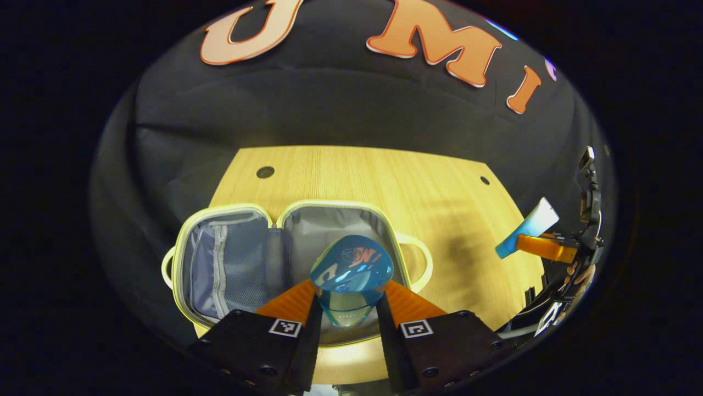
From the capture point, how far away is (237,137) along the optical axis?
0.456m

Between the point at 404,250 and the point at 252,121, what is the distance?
1.895ft

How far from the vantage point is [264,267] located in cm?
24.2

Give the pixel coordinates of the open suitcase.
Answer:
(241, 264)

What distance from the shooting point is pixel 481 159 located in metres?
0.648

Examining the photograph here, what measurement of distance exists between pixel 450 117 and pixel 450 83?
143 mm

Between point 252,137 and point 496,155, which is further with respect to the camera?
point 496,155

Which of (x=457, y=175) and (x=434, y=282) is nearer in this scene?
(x=434, y=282)

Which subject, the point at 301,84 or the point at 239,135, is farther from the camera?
the point at 239,135

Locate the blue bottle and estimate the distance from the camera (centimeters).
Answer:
(351,275), 8.8 centimeters

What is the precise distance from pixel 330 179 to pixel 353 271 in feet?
1.366

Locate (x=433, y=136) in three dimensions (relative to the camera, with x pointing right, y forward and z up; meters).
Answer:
(0.284, 0.519, 0.253)

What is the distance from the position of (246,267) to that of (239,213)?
0.415 feet

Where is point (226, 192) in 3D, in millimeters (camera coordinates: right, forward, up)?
(-341, 394, 29)

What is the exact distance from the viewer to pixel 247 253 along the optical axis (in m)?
0.262

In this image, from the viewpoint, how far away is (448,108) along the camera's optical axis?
405mm

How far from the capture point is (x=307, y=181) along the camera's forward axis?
466mm

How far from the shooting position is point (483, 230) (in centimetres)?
41.1

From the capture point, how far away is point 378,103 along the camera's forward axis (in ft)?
1.287
